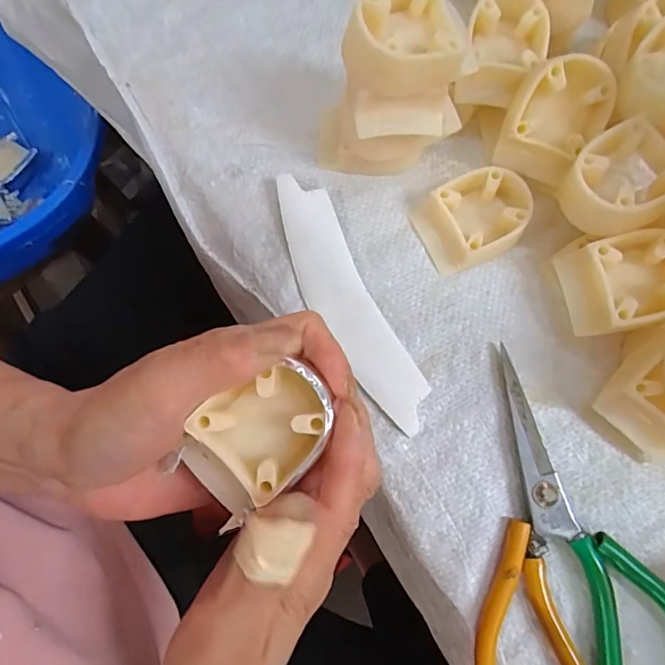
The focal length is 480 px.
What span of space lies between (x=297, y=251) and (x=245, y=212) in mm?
41

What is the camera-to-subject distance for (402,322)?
0.266 m

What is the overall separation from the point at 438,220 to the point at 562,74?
0.313ft

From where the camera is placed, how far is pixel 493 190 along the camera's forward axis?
0.898ft

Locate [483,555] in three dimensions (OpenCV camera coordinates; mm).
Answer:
(75, 111, 236)

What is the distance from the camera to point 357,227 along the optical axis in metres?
0.279

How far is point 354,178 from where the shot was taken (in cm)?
28.9

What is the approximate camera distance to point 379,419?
0.253m

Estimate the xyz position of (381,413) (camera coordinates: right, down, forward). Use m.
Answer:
(0.026, 0.043, 0.253)

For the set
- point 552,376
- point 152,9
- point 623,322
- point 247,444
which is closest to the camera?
point 247,444

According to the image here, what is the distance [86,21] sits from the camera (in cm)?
30.5

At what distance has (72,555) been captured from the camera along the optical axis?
0.749 feet

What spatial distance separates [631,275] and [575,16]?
16.9 cm

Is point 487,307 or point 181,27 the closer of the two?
point 487,307

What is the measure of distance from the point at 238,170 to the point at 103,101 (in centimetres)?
14.4

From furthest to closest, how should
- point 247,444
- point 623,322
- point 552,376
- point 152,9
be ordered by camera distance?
point 152,9 → point 552,376 → point 623,322 → point 247,444

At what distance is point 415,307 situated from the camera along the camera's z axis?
0.880 feet

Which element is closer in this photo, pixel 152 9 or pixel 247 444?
pixel 247 444

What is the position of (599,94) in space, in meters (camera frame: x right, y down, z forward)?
(0.141, -0.125, 0.251)

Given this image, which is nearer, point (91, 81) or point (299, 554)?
point (299, 554)

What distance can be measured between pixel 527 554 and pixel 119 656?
19.9 centimetres

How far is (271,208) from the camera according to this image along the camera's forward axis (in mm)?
279

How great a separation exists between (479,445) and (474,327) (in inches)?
2.53
